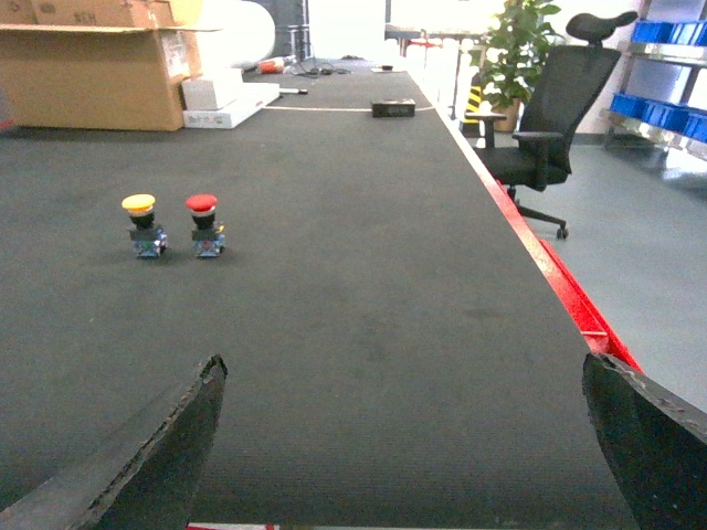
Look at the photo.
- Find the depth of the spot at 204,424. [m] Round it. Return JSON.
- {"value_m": 0.09}
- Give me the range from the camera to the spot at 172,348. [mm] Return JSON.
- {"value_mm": 435}
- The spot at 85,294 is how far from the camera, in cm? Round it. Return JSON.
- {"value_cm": 51}
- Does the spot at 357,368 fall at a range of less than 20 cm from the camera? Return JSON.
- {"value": false}
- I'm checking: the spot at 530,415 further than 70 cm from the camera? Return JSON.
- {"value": false}
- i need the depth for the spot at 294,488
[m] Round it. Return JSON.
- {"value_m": 0.33}
